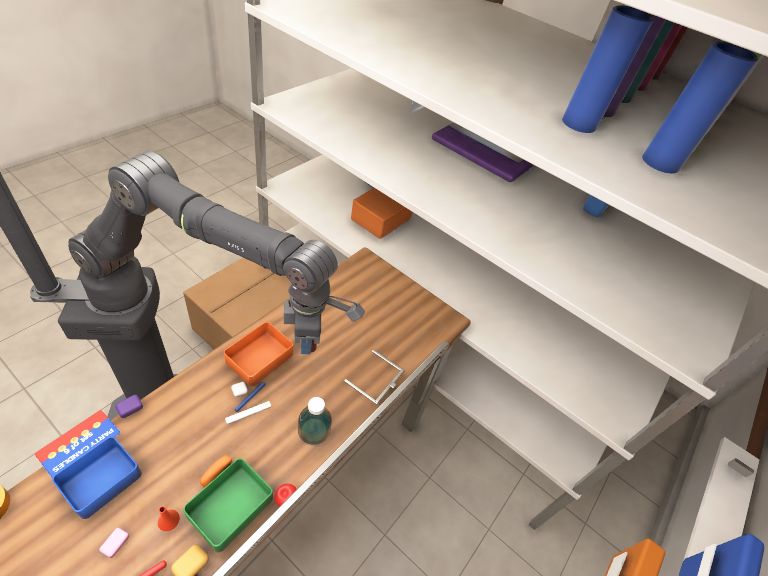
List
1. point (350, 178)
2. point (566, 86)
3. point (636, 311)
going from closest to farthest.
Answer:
point (636, 311), point (566, 86), point (350, 178)

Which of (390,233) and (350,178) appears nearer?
(390,233)

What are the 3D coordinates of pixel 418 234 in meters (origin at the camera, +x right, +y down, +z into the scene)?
(0.138, -0.214, 1.889)

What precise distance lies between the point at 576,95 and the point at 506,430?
3.792ft

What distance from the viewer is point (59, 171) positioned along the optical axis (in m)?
2.938

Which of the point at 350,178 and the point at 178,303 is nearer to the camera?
the point at 350,178

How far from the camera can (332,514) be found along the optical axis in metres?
1.842

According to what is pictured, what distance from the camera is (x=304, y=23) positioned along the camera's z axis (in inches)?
55.19

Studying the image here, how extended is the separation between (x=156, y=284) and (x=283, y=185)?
732 millimetres

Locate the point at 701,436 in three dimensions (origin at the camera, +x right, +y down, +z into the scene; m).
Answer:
(1.511, 0.707, 2.250)

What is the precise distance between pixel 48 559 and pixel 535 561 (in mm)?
1625

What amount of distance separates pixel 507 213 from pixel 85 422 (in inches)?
50.69

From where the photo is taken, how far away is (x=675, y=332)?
1.221 metres

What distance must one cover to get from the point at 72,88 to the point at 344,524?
9.820 ft

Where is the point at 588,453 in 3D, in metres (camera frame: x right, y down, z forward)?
(0.749, 0.606, 1.730)

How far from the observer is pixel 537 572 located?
1.813 meters

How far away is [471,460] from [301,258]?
1.624 m

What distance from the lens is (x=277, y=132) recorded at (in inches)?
138.47

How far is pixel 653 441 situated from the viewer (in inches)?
89.74

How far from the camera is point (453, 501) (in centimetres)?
194.5

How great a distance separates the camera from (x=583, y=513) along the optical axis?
1993 mm

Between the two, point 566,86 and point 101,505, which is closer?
point 101,505

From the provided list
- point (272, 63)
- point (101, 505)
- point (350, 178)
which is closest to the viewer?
point (101, 505)
